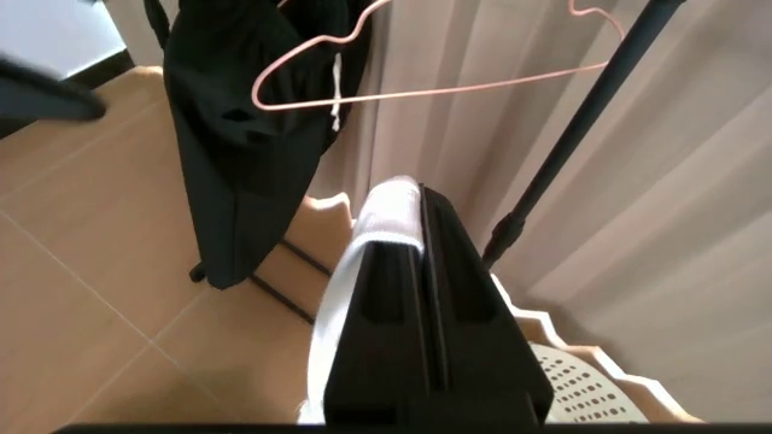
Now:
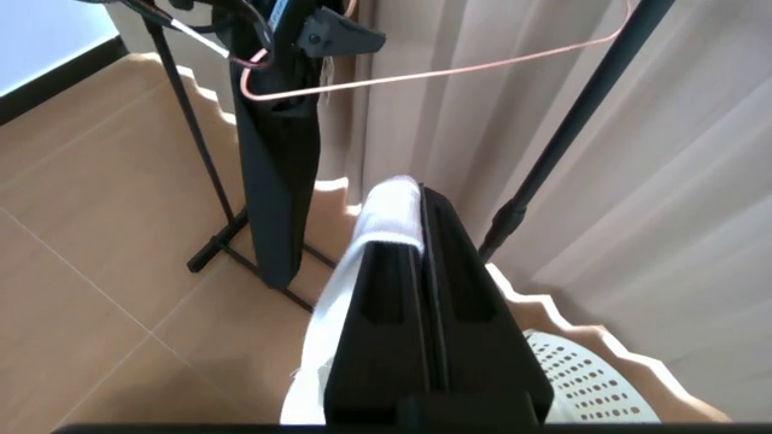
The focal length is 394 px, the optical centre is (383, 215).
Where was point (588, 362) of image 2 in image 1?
[586, 375]
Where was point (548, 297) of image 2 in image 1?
[545, 314]
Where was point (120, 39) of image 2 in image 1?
[127, 52]
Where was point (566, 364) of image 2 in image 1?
[564, 377]
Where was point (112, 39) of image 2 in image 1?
[120, 52]
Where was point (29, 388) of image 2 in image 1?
[28, 397]
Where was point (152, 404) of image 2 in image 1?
[151, 414]
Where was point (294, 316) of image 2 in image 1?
[297, 328]
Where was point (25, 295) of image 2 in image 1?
[27, 303]
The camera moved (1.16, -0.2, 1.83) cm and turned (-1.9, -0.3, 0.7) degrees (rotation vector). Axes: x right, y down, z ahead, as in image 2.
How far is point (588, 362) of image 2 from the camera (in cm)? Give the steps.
Match in image 1: (586, 375)
Lens distortion: small
Corrected for the turn = (586, 375) rotated by (1.9, 0.3, -0.7) degrees = (588, 358)
Shift in y = 358 − 362 = -4 px, too small to triangulate
Depth ≈ 99.6 cm
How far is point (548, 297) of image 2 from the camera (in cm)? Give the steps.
Match in image 1: (545, 314)
Lens distortion: small
Corrected for the turn = (545, 314) rotated by (1.9, 0.3, -0.7) degrees = (547, 298)
Shift in x = 547 − 548 = -1 px, too small to triangulate
Depth ≈ 127.7 cm
